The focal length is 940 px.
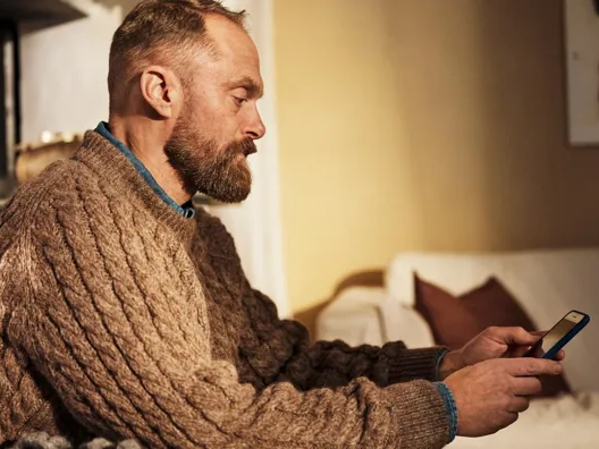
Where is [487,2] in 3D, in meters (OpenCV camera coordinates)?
(0.67, -0.79, 3.31)

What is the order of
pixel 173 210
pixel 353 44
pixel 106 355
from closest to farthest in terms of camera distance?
pixel 106 355, pixel 173 210, pixel 353 44

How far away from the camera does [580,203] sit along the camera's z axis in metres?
3.36

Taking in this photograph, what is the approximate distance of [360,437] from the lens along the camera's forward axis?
1140mm

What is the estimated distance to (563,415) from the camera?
2.51m

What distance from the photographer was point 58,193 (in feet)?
3.94

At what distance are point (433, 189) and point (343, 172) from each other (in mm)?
331

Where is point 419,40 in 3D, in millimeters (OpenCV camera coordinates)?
(422, -650, 3299)

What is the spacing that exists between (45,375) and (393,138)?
7.53ft

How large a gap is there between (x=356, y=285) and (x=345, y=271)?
6 centimetres

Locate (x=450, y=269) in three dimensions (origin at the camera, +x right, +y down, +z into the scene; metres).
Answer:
(0.48, 0.14, 2.97)

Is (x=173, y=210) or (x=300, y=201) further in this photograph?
(x=300, y=201)

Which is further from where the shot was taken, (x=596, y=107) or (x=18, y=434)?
(x=596, y=107)

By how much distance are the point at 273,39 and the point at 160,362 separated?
2.29m

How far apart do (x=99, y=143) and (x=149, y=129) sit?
8 cm

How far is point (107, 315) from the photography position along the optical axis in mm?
1117

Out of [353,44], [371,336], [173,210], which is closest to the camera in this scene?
[173,210]

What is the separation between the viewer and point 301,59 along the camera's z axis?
129 inches

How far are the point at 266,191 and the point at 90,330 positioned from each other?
1.85 m

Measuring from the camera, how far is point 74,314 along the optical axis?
3.68ft

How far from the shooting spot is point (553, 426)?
2.40 meters

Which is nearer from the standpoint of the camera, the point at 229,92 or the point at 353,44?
the point at 229,92

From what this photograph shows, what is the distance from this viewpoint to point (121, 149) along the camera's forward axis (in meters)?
1.32
